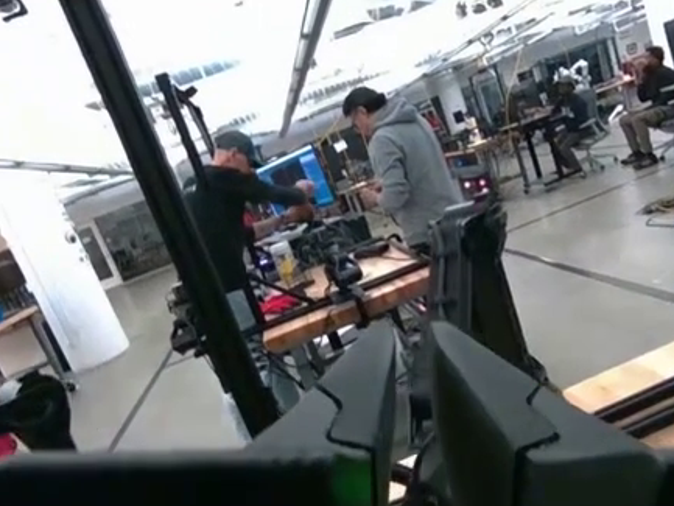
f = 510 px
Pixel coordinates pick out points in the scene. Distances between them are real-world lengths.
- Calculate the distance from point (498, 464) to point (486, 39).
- 6.14 meters
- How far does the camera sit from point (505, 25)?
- 5.46 meters
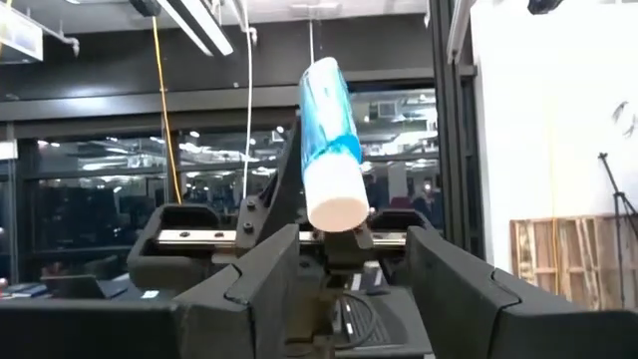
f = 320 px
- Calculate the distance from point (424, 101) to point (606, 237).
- 2.24 meters
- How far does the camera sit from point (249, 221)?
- 0.20 meters
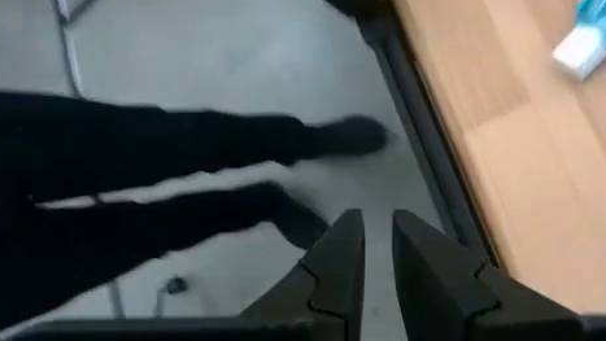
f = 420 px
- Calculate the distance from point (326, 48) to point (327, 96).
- 0.15 meters
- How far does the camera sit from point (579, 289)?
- 0.23 meters
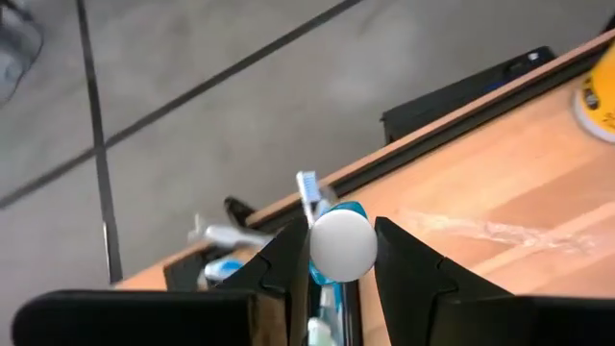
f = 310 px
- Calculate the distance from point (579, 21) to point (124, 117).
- 2.34 meters
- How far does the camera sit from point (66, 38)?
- 2.30 meters
